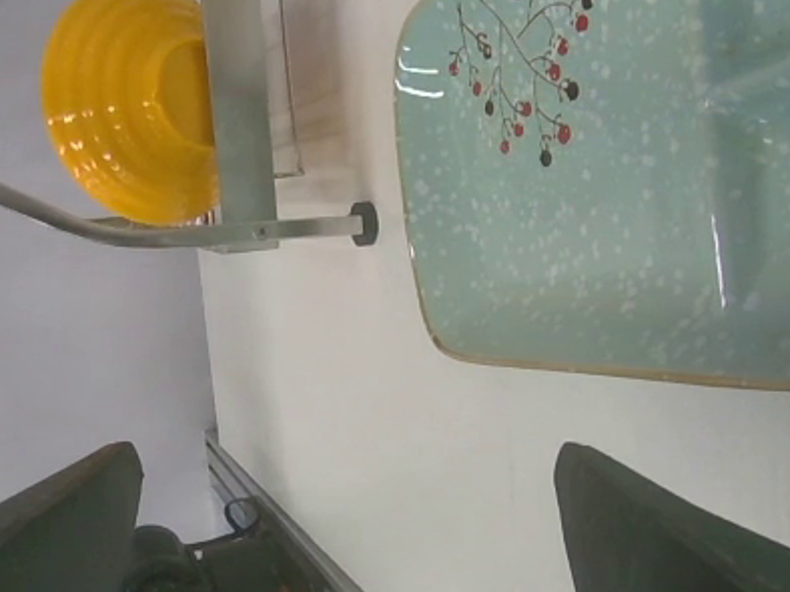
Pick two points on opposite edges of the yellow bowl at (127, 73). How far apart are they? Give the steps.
True size ≈ 8.0 cm
Edges: (45, 111), (207, 96)
Apparent size = √((207 − 45)² + (111 − 96)²) = 163 px
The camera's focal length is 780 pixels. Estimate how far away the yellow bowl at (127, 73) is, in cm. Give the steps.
Distance from the camera = focal length × true size ÷ apparent size = 780 × 8.0 ÷ 163 = 38.3 cm
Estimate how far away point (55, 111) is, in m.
0.383
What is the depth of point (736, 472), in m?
0.213
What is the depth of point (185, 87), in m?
0.384
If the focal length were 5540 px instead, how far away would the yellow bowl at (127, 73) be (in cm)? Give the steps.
Distance from the camera = focal length × true size ÷ apparent size = 5540 × 8.0 ÷ 163 = 271.9 cm
